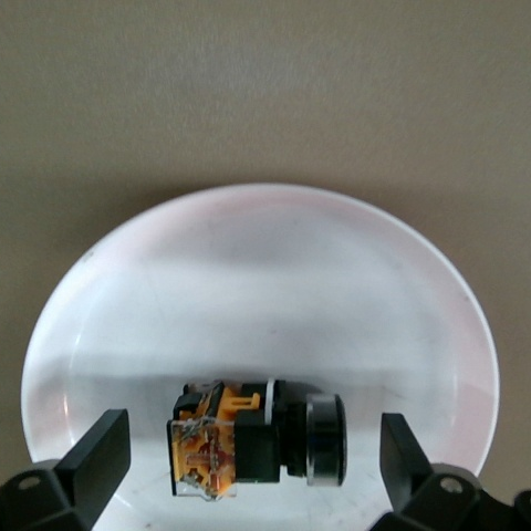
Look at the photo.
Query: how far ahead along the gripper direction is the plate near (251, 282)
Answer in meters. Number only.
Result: 0.012
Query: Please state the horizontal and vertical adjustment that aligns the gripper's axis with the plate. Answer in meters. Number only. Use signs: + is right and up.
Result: (-0.003, 0.053)
